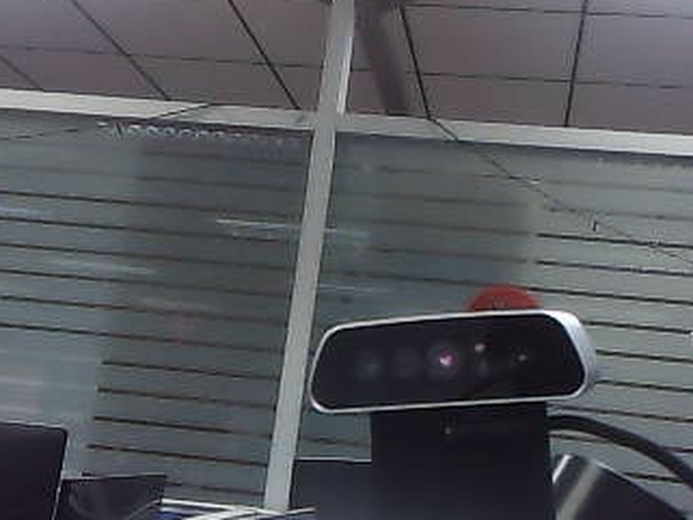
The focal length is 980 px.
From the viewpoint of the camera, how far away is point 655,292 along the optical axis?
40.95 inches

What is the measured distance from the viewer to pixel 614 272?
3.453 ft

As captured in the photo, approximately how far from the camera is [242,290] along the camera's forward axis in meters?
1.199

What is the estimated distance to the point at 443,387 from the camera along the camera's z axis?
0.249 meters

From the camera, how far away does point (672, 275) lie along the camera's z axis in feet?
3.421

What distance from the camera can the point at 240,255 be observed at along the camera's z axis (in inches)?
47.67
